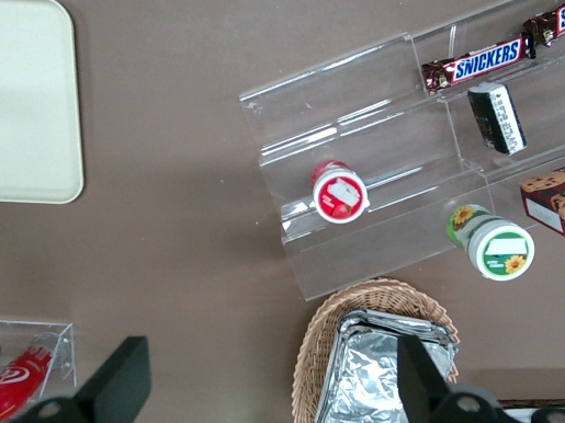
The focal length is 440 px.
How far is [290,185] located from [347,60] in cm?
17.8

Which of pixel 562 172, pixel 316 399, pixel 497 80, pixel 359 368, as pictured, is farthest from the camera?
pixel 316 399

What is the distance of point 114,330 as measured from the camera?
665mm

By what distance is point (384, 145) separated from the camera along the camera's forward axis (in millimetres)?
573

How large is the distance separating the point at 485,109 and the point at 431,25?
15.1 cm

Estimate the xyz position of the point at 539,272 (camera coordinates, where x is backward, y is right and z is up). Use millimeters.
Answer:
(-618, 370, -88)

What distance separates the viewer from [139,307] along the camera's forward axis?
2.140ft

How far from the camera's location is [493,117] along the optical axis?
43.7 centimetres

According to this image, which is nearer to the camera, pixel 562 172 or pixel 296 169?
pixel 562 172

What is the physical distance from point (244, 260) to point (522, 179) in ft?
1.215

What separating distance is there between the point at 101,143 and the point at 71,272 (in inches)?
7.66

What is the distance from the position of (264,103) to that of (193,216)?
18.4 cm

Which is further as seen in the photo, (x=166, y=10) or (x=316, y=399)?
(x=316, y=399)

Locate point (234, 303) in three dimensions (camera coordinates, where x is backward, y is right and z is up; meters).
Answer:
(-0.645, -0.070, -0.133)

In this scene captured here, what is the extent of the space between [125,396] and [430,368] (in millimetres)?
84

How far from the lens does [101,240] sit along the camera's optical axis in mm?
623

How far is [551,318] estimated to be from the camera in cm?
64.0

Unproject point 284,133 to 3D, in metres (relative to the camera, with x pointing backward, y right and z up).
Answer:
(-0.568, 0.003, 0.103)

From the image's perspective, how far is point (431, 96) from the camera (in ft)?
1.784

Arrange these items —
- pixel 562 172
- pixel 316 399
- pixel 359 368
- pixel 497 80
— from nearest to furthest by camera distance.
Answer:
pixel 562 172, pixel 497 80, pixel 359 368, pixel 316 399

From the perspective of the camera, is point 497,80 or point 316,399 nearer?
point 497,80

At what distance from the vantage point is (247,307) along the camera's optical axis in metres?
0.646

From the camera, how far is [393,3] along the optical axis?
52.1cm
